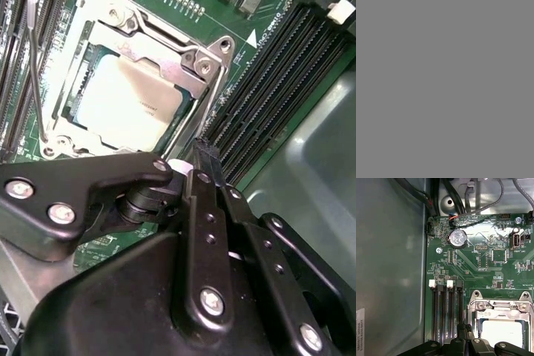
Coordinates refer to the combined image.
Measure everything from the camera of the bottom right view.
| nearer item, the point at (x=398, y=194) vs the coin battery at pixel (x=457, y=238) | point at (x=398, y=194) |
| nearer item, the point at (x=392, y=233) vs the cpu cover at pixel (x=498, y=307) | point at (x=392, y=233) |
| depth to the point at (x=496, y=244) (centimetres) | 17.2 |
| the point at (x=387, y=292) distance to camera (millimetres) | 111 |
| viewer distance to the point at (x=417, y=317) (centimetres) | 16.8 |
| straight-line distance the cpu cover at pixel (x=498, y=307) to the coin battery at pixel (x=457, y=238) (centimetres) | 9.2 |
